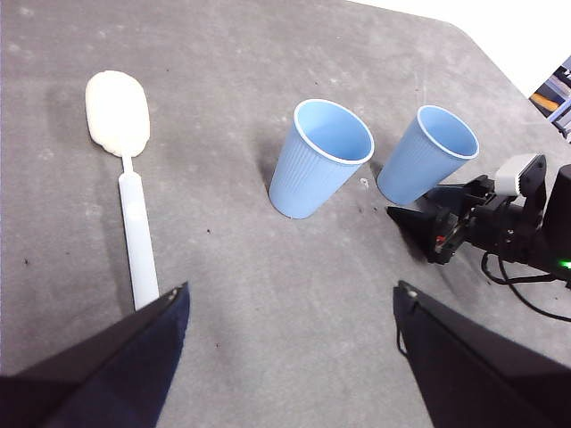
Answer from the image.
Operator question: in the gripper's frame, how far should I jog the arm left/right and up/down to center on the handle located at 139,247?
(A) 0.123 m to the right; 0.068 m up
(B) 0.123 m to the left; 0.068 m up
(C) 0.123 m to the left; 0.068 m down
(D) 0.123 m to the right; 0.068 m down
(C) 0.123 m to the left; 0.068 m down
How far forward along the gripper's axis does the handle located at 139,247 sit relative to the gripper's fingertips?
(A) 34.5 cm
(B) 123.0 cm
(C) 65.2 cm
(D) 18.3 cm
(D) 18.3 cm
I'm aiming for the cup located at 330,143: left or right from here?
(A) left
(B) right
(B) right
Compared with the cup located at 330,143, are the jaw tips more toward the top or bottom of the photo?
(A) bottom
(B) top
(A) bottom
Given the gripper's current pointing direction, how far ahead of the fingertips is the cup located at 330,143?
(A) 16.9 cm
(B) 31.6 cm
(B) 31.6 cm
